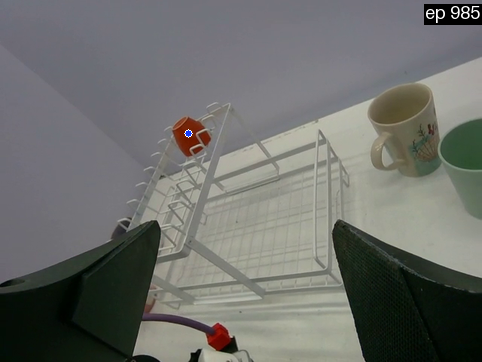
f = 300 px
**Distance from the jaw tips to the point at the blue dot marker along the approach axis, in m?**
0.322 meters

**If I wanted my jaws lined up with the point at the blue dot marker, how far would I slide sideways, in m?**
left by 0.102 meters

